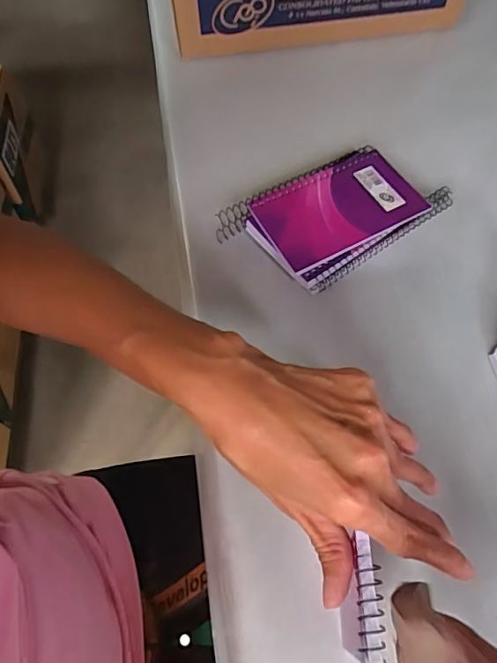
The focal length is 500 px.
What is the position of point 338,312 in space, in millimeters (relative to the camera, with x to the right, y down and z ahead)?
(73, -15, 402)

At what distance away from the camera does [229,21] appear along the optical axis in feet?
1.675

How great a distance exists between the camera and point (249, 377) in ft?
0.795

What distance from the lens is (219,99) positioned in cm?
60.1

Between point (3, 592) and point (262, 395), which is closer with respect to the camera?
point (262, 395)

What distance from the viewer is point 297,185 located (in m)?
0.426

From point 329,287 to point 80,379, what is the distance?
99.7 centimetres

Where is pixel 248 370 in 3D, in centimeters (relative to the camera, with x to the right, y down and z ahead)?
(0.0, 1.9, 24.5)

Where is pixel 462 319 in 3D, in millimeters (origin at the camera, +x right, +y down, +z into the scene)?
(174, -10, 403)

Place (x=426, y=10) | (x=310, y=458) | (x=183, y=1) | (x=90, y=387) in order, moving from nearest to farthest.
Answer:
1. (x=310, y=458)
2. (x=183, y=1)
3. (x=426, y=10)
4. (x=90, y=387)

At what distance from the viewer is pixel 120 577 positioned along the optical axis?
40.4cm

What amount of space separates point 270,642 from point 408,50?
2.006 ft

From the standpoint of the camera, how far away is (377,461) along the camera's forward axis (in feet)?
0.743

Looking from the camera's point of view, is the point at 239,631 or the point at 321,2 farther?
the point at 321,2

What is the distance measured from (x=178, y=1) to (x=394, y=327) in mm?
376

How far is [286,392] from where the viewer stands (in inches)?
9.47

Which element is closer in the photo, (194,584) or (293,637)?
(293,637)

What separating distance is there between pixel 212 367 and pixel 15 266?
138mm

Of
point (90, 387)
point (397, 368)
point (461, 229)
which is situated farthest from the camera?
point (90, 387)

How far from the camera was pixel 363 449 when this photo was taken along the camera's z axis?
0.742ft

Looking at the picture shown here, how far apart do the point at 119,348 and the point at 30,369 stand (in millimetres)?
1095

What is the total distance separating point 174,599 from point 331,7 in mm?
607

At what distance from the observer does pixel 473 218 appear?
0.440 metres
